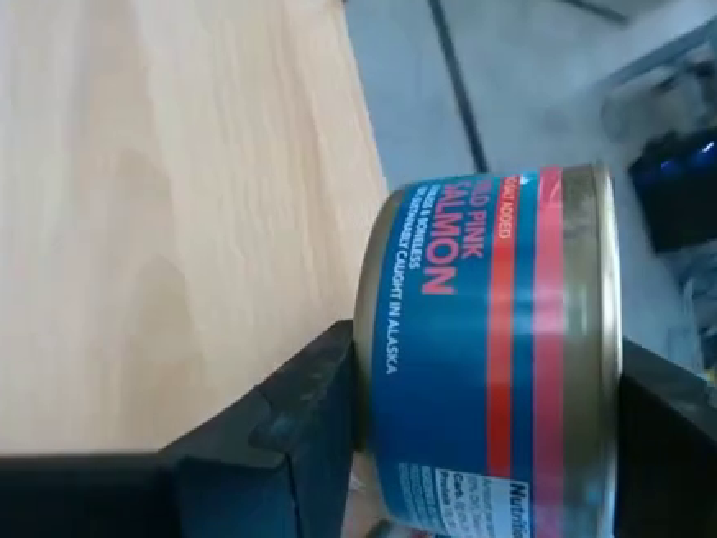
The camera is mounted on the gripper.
Along the camera's viewing axis, the spot at (566, 428) is 3.1 in out.
The segment joining the can @ (491, 353) and the spot at (219, 310) has a length of 7.0 in.
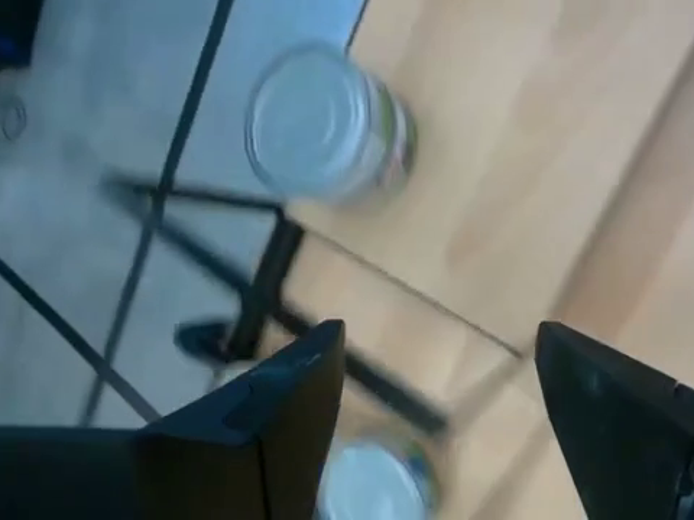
Along the camera's viewing axis, the silver-topped can @ (323, 123) is 9.7 in out.
The segment joining the spot at (496, 415) and the silver-topped can @ (323, 123) has a length of 8.5 in.
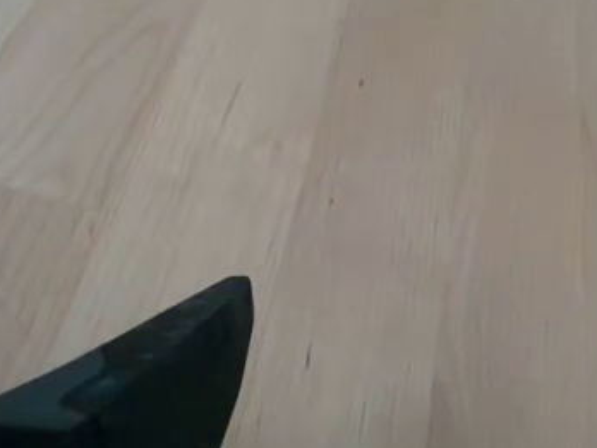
Along the camera's viewing axis, the table @ (407, 165) is 6.8 in out.
The segment joining the spot at (222, 40) and the table @ (407, 165) has a length of 2.9 in.
